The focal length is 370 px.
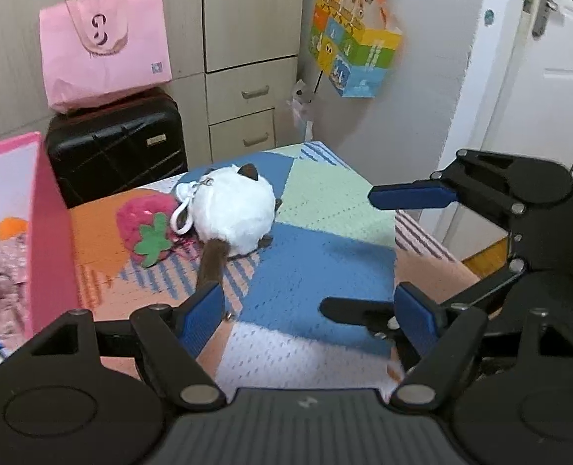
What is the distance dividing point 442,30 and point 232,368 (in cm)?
75.3

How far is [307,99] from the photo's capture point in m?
1.19

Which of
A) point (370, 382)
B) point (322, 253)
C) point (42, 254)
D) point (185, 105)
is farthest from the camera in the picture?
point (185, 105)

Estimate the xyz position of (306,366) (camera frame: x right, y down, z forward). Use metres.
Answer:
(0.014, 0.100, 0.261)

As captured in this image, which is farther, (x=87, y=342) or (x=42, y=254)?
(x=42, y=254)

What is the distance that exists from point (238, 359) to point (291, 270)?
0.10m

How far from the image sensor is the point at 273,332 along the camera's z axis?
0.28 m

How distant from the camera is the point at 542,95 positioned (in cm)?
75.4

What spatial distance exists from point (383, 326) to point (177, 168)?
0.83 meters

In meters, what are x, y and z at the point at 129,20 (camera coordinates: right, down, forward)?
(-0.380, -0.491, 0.708)

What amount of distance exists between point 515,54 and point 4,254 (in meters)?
0.94

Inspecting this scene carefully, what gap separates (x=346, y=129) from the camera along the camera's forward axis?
109.3 centimetres

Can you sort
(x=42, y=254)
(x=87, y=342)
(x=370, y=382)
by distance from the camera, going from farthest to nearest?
1. (x=370, y=382)
2. (x=42, y=254)
3. (x=87, y=342)

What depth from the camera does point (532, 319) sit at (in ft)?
0.27

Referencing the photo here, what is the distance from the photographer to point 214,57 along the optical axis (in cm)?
100.5

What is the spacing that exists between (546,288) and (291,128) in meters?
1.17

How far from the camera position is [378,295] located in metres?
0.31

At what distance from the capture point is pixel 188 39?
923 millimetres

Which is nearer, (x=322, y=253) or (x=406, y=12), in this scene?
(x=322, y=253)

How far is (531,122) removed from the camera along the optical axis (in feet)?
2.66

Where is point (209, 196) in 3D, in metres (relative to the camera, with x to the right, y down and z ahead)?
(-0.064, -0.029, 0.299)

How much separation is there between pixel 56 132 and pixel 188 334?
0.85m

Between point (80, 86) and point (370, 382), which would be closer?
point (370, 382)
